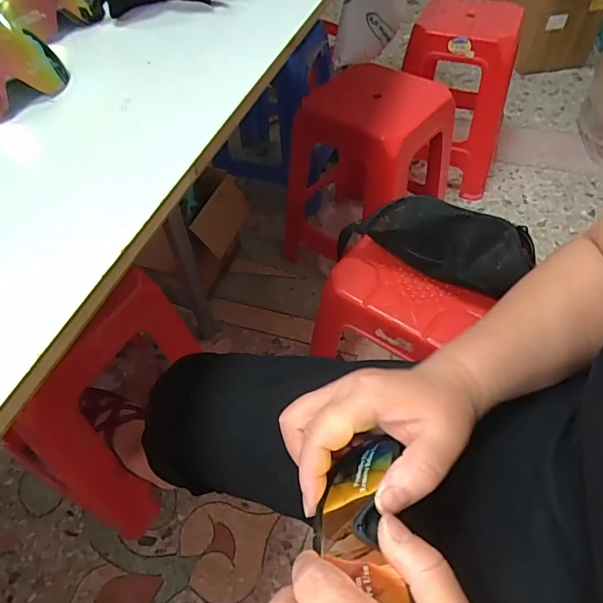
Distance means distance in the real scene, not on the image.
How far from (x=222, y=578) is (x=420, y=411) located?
2.490 ft

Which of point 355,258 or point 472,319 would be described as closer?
point 472,319

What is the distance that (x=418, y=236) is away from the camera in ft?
2.126

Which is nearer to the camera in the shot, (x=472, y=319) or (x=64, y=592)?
(x=472, y=319)

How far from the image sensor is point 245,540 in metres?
0.873

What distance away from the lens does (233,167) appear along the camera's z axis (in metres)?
1.315

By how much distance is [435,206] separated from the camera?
63.5cm

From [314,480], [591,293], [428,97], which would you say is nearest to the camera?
[314,480]

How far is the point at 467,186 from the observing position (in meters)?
1.435

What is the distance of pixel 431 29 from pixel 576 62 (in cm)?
119.2

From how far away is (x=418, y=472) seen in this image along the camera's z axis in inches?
9.21

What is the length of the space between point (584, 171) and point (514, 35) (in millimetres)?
559

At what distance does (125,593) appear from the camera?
822mm

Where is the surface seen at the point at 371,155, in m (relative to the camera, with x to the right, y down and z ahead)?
(0.154, -0.318, 0.982)

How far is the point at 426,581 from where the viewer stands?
0.663 feet

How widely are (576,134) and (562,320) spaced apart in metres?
1.722

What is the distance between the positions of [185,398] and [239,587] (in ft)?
1.761

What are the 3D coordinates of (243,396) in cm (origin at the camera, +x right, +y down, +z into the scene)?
(-6.1, 10.2, 47.8)

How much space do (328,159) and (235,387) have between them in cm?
90.6

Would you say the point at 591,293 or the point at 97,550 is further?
the point at 97,550

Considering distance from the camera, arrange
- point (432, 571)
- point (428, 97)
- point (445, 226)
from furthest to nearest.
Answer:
point (428, 97)
point (445, 226)
point (432, 571)

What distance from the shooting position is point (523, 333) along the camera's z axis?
314mm

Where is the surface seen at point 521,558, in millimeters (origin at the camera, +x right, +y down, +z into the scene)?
(123, 145, 252)
